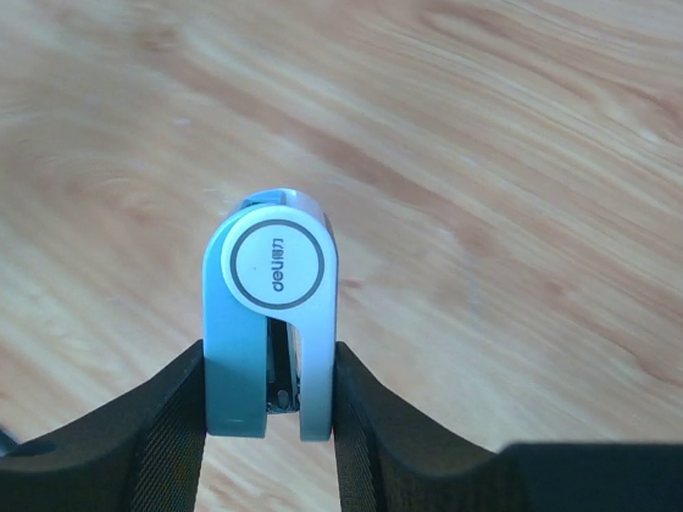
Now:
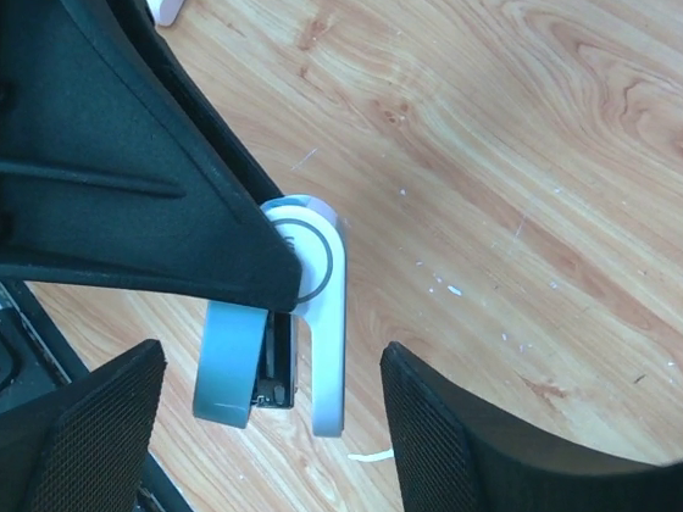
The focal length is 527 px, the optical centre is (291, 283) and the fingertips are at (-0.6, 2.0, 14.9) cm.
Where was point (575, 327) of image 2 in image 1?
[358, 218]
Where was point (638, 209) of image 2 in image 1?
[394, 87]
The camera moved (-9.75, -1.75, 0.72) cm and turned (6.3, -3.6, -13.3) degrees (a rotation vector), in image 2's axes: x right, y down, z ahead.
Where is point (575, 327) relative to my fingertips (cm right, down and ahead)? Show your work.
Same point in image 1: (358, 218)
Lens distortion: small
With the camera's turn undone = (358, 218) rotated by (-6.3, 3.6, 13.3) degrees = (398, 296)
Disparity in x = 398 - 575 = -177 px
Pixels from centre = 398 - 291 = 107 px
Depth = (focal length × move right - pixels from centre × move ahead) / disparity = (527 × (-9.75) - 107 × 0.72) / (-177) = (-5138.25 - 77.04) / (-177) = -5215.29 / (-177) = 29.5 cm
Right of the camera = (x - centre x) × depth / focal length = (575 - 291) × 29.5 / 527 = 15.9 cm
Down from the camera = (y - centre y) × depth / focal length = (327 - 283) × 29.5 / 527 = 2.5 cm
From the fingertips = (right, down, depth) - fingertips = (15.9, 2.5, 29.5) - (-0.6, 2.0, 14.9) = (16.5, 0.5, 14.6) cm
Between the fingers? no
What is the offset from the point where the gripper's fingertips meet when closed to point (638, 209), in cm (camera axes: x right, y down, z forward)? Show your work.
Same point in image 1: (394, 87)
Lens distortion: small
With the camera's turn undone = (394, 87) rotated by (-6.3, 3.6, 13.3) degrees = (460, 179)
Disparity in x = 460 - 638 = -178 px
Pixels from centre = 460 - 291 = 169 px
Depth = (focal length × move right - pixels from centre × move ahead) / disparity = (527 × (-9.75) - 169 × 0.72) / (-178) = (-5138.25 - 121.68) / (-178) = -5259.93 / (-178) = 29.6 cm
Right of the camera ≈ 19.7 cm
Down from the camera ≈ -4.2 cm
From the fingertips = (right, down, depth) - fingertips = (19.7, -4.2, 29.6) - (-0.6, 2.0, 14.9) = (20.3, -6.2, 14.7) cm
Between the fingers? no
